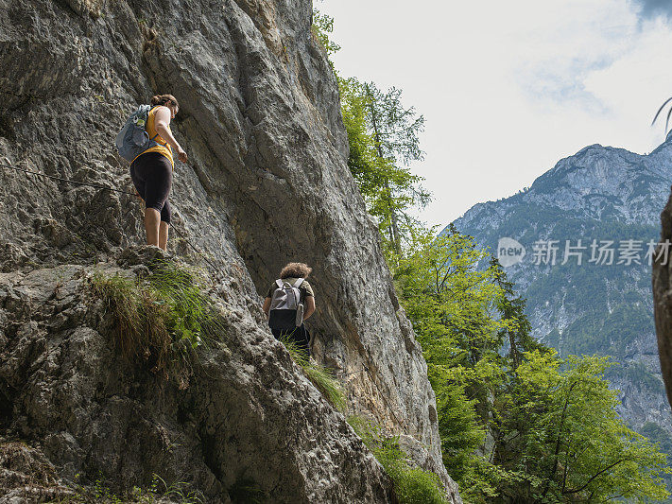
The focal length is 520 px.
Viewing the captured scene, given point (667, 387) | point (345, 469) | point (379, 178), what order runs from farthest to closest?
point (379, 178) → point (345, 469) → point (667, 387)

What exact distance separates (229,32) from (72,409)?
7.83 meters

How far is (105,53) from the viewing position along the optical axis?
22.2 feet

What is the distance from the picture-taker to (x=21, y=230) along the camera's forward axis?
15.7 feet

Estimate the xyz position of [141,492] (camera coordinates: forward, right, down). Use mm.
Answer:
(3840, -1440, 1775)

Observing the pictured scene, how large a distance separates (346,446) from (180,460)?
2007 millimetres

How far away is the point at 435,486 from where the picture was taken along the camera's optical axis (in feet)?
20.7

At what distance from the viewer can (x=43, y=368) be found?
3.80 metres

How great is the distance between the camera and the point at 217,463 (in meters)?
4.56

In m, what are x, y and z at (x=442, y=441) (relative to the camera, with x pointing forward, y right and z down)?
(16.75, 3.42, 6.05)

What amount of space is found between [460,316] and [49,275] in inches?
795

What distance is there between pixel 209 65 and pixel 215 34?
1.00m

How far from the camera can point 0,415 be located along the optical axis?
362 cm

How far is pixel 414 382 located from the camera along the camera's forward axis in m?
12.5

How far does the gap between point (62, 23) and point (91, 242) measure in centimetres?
279

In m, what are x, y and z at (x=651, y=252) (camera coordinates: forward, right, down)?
(2.34, 1.40, 0.00)

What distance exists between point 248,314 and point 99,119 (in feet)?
9.81

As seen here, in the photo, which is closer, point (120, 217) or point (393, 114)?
point (120, 217)

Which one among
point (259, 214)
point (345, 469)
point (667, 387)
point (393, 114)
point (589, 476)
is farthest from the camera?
point (393, 114)

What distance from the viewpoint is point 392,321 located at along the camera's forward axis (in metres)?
12.4

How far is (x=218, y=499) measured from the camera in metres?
4.40

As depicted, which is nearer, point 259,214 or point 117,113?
point 117,113

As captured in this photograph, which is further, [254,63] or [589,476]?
[589,476]
